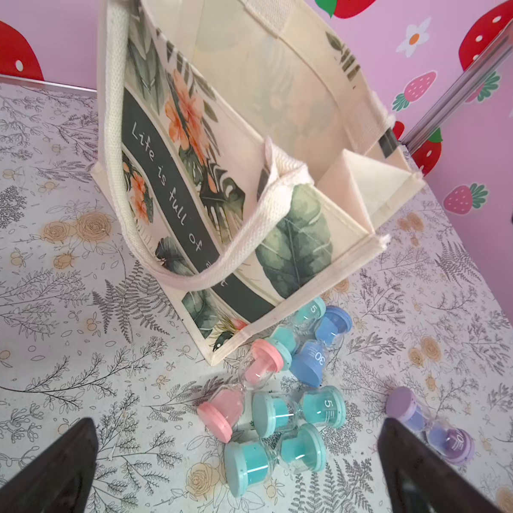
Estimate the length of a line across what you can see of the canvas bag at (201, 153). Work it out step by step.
True size ≈ 22.8 cm
Edge pixels: (115, 211), (351, 54)
Size in pixels = √((351 - 115)² + (211 - 54)²) = 283 px
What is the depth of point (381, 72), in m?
0.601
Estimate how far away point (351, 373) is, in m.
0.391
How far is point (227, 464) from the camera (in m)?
0.287
